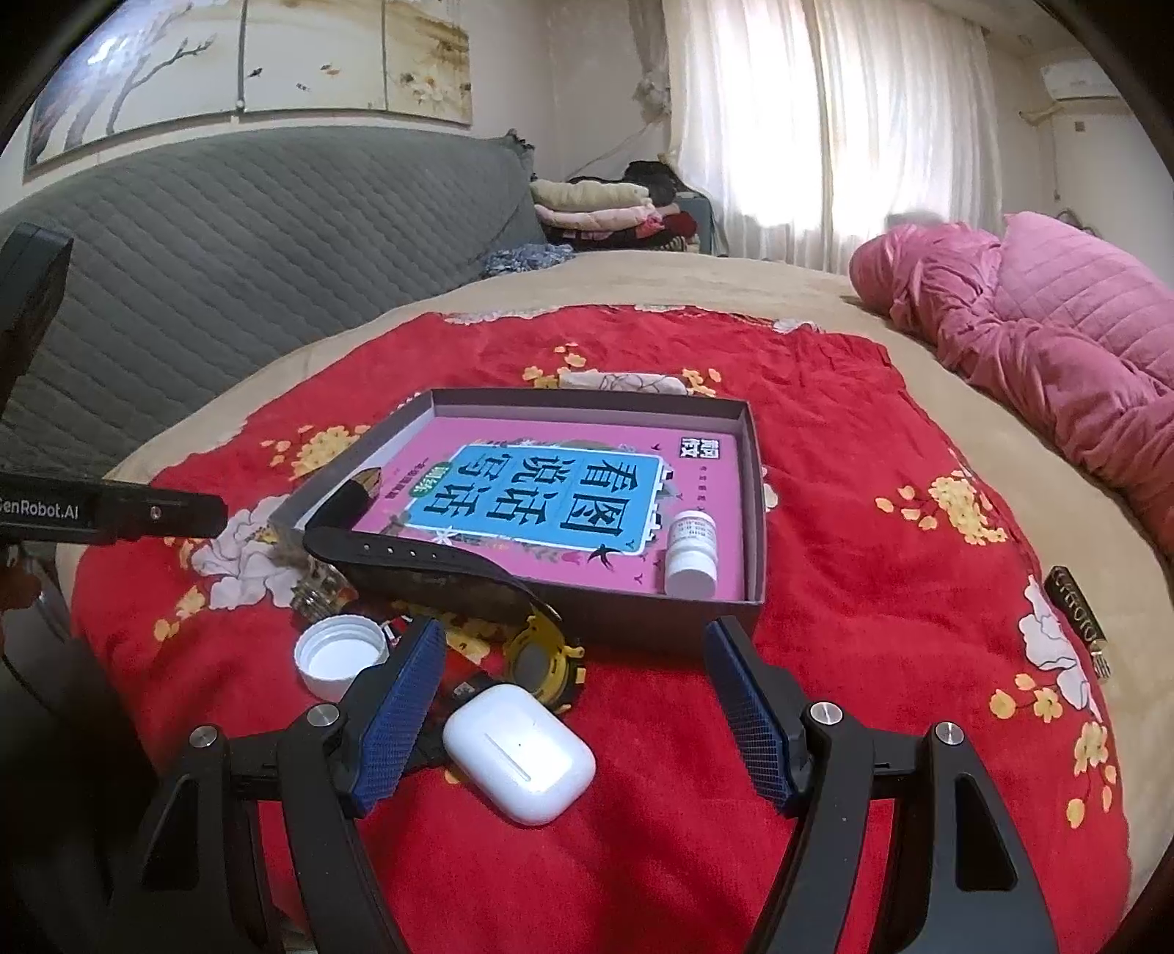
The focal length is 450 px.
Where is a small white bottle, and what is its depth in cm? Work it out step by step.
Position in the image: (692, 552)
Endpoints: (665, 554), (717, 556)
Apparent size = sqrt((717 - 665)**2 + (556 - 554)**2) = 52 px
True size ~ 2.6 cm
Depth = focal length * true size / apparent size = 450 * 2.6 / 52 = 22.5 cm
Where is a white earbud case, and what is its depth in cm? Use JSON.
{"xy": [519, 760], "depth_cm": 15.1}
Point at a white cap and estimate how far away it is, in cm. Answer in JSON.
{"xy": [338, 653], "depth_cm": 20.4}
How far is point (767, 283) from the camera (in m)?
1.056
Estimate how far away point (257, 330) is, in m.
0.678
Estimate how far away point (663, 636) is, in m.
0.198
